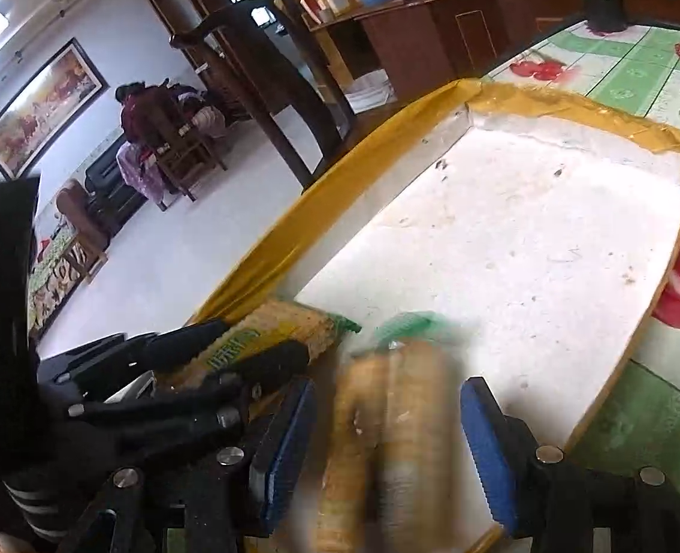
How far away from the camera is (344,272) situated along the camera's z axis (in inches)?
9.00

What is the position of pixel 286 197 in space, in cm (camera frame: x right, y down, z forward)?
(-30.8, -45.0, 205.9)

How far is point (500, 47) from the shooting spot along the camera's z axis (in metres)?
1.076

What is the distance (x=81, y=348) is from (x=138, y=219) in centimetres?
407.2

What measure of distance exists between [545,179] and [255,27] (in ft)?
2.924

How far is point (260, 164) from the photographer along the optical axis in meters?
2.626

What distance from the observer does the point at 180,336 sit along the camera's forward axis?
0.593 ft

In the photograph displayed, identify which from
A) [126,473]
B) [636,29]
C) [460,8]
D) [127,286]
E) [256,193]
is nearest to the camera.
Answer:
[126,473]

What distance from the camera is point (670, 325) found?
11.0cm

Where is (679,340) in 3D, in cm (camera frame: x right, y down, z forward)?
(14.1, 2.6, 10.4)

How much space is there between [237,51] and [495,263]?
84.0 centimetres

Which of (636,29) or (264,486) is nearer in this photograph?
(264,486)

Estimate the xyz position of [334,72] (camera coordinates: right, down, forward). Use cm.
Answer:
(-6.0, -117.5, 191.0)

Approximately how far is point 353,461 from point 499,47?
1.440 meters

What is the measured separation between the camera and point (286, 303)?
0.672 ft

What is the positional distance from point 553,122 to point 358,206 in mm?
142

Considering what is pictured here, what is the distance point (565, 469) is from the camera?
0.059 meters

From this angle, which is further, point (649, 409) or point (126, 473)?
point (649, 409)

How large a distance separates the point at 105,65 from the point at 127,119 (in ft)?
7.255

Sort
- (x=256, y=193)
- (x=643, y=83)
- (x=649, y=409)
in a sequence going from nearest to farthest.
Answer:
(x=649, y=409), (x=643, y=83), (x=256, y=193)

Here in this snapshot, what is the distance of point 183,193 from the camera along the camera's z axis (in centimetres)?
312.7

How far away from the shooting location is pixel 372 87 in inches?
64.74

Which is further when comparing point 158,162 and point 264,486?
point 158,162
